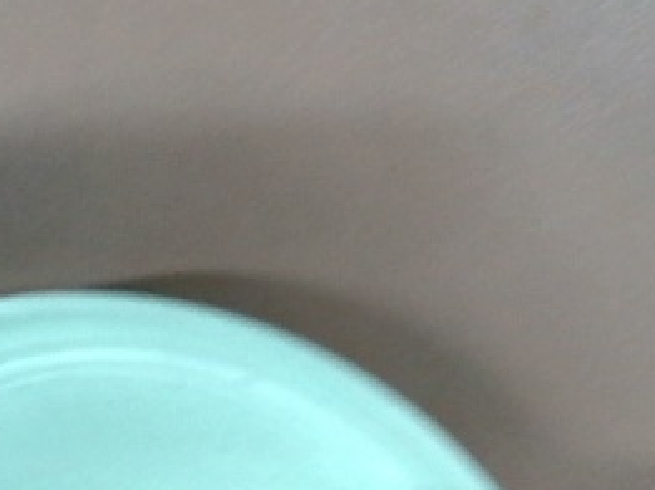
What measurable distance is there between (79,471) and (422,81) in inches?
4.36

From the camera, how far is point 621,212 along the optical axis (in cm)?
20.0

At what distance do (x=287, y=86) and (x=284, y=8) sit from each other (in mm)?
15

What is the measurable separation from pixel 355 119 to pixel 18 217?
0.075m

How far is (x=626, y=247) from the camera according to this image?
20.1cm

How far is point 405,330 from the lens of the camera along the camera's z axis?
0.678 feet

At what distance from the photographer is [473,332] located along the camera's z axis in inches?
8.11

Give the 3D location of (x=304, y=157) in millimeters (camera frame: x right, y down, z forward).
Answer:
(-5, -18, 202)

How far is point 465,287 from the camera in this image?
0.204m

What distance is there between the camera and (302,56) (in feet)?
0.651

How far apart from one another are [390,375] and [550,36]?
0.077 meters

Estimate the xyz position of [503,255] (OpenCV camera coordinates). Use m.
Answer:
(0.036, 0.002, 0.203)

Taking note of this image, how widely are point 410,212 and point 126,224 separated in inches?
2.36

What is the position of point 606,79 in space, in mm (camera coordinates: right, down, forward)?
(55, -33, 196)

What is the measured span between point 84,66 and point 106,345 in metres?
0.057

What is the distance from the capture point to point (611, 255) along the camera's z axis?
0.660ft

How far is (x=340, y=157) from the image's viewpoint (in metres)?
0.201

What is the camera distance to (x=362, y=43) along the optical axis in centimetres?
19.7
